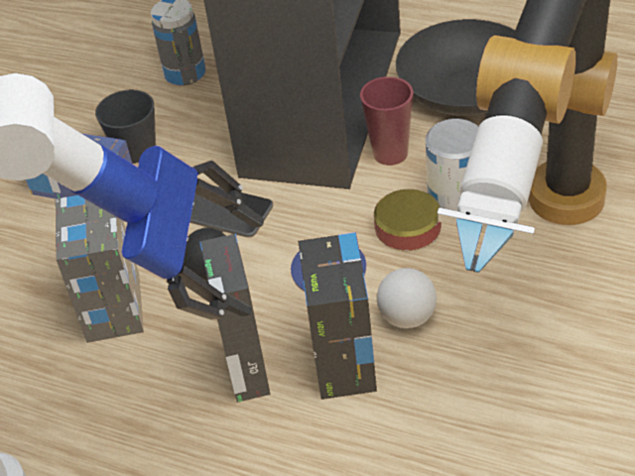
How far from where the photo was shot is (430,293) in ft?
4.480

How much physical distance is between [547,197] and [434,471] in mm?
406

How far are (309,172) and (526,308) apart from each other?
35.3 centimetres

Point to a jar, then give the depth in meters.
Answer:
(178, 42), 1.704 meters

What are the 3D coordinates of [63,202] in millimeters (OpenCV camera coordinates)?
(-298, -41, 1390)

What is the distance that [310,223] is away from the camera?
5.053 feet

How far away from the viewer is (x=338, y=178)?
61.73 inches

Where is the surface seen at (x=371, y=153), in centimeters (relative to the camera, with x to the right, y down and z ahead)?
(7.4, -11.6, 162.4)

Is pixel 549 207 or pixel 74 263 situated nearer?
pixel 74 263

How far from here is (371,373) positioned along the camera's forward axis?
1.316 metres

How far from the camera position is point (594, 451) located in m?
1.261

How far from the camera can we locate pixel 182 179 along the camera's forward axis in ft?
3.378

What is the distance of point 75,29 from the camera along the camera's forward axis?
1.896m

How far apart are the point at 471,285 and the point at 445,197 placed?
12.4cm

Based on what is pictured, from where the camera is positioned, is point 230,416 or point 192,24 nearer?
point 230,416

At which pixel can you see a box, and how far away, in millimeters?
[97, 270], 1349 millimeters

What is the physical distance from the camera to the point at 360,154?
1.619m

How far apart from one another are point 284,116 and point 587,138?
0.380m
